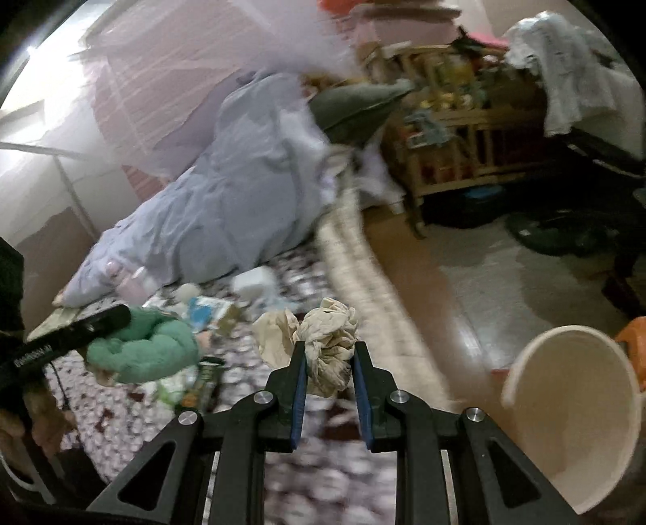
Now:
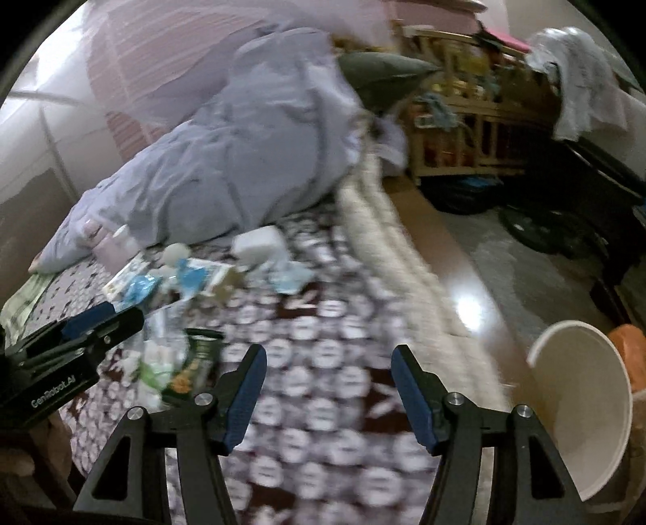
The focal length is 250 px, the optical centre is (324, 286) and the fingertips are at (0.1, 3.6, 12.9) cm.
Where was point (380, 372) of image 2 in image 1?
[344, 391]
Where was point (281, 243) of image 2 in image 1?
[272, 281]
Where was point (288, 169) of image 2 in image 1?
[272, 214]
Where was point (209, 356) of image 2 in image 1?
[212, 378]
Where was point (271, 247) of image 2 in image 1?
[263, 285]
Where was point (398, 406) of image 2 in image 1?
[354, 418]
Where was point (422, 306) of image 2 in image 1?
[378, 331]
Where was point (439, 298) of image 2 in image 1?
[396, 322]
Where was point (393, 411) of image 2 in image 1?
[349, 422]
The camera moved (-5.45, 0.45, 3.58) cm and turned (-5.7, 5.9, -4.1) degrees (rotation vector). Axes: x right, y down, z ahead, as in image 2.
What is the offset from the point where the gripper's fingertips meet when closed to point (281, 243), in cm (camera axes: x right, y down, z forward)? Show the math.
Match in image 1: (272, 281)
Lens distortion: small
Corrected for the turn = (272, 281) rotated by (5.7, -5.9, 4.1) degrees = (245, 251)
Parallax in x = 245 − 281 = -36 px
Pixels from centre = 245 − 324 = -79 px
Depth = (focal length × move right − pixels from centre × move ahead) / parallax = (250 × (-5.45) − (-79) × 3.58) / (-36) = (-1362.5 − (-282.82)) / (-36) = -1079.68 / (-36) = 30.0 cm
Right of the camera ≈ -5.3 cm
Down from the camera ≈ -5.3 cm
Offset = (right, down, depth) − fingertips = (-5.3, -5.3, 30.0) − (0.1, 3.6, 12.9) = (-5.4, -8.9, 17.1) cm
Between the fingers? no
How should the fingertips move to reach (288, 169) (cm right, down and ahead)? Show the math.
Match in image 1: (272, 214)
Lens distortion: small
Corrected for the turn = (272, 214) rotated by (5.7, -5.9, 4.1) degrees = (249, 179)
Parallax in x = 249 − 288 = -39 px
Pixels from centre = 249 − 324 = -75 px
Depth = (focal length × move right − pixels from centre × move ahead) / parallax = (250 × (-5.45) − (-75) × 3.58) / (-39) = (-1362.5 − (-268.5)) / (-39) = -1094 / (-39) = 28.1 cm
Right of the camera ≈ -4.5 cm
Down from the camera ≈ -14.5 cm
Offset = (right, down, depth) − fingertips = (-4.5, -14.5, 28.1) − (0.1, 3.6, 12.9) = (-4.6, -18.1, 15.2) cm
Between the fingers? no
